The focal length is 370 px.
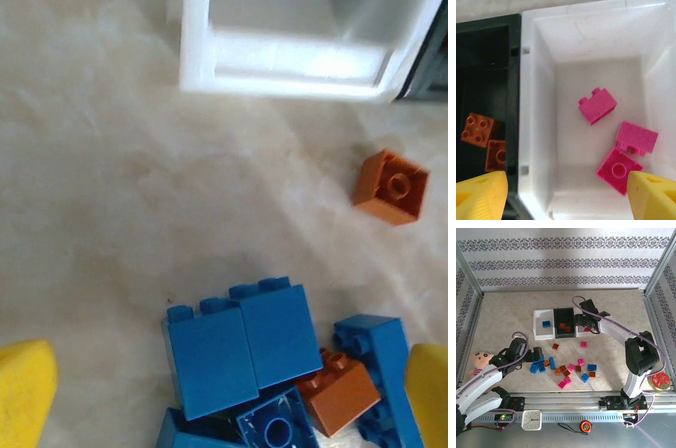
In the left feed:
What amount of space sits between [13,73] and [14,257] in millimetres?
90

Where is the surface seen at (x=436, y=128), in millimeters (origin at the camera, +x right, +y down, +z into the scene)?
(144, -64, 244)

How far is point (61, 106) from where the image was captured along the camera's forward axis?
183 millimetres

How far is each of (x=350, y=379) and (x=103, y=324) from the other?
0.116 m

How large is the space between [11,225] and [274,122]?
14.7cm

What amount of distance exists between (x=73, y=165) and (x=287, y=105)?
0.406ft

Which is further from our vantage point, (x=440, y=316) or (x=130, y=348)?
(x=440, y=316)

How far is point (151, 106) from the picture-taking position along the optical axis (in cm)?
19.5

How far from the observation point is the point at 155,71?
198 millimetres

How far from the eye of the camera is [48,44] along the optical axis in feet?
0.609

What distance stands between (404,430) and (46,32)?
26.2cm

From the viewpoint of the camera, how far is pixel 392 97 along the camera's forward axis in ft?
0.660

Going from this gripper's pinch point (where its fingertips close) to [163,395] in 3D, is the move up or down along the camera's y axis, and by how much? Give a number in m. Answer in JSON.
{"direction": "down", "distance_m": 0.046}

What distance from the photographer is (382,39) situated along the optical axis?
0.194 meters

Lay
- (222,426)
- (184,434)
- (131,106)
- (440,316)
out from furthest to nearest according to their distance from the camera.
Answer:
(440,316) > (131,106) > (222,426) > (184,434)

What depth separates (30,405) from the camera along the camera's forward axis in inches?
3.29

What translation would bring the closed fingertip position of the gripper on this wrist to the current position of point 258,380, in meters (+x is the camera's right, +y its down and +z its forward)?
(0.013, 0.031, 0.061)

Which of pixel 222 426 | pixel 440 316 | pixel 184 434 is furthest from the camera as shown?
pixel 440 316

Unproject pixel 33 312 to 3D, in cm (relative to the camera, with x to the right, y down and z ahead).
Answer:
(-8.5, 4.0, 16.4)

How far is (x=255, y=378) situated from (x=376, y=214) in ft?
0.387

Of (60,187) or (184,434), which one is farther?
(60,187)

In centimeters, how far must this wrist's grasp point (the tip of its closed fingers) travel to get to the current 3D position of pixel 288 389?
8.5

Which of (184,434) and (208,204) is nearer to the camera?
(184,434)

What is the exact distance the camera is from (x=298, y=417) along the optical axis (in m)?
0.167

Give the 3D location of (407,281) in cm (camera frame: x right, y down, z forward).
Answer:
(11.0, 3.5, 21.8)

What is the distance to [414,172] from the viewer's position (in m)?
0.205

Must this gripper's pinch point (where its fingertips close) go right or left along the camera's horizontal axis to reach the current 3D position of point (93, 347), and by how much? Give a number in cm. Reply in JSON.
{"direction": "left", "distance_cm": 6.2}
